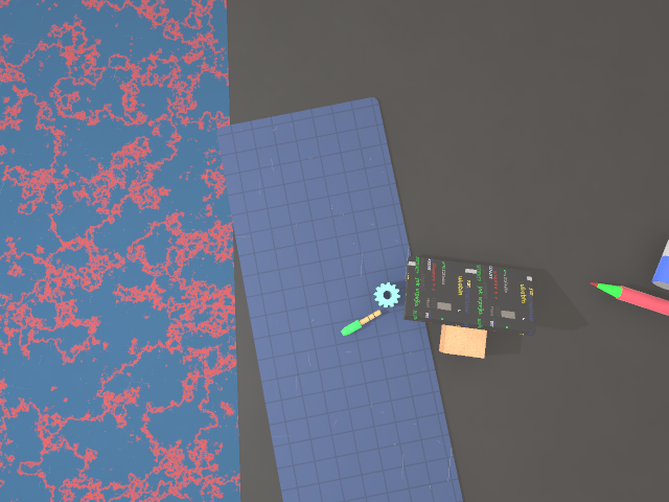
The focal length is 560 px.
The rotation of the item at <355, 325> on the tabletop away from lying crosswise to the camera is 30°.
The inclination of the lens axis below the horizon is 84°.
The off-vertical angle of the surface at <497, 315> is 64°.
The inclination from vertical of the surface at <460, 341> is 90°.
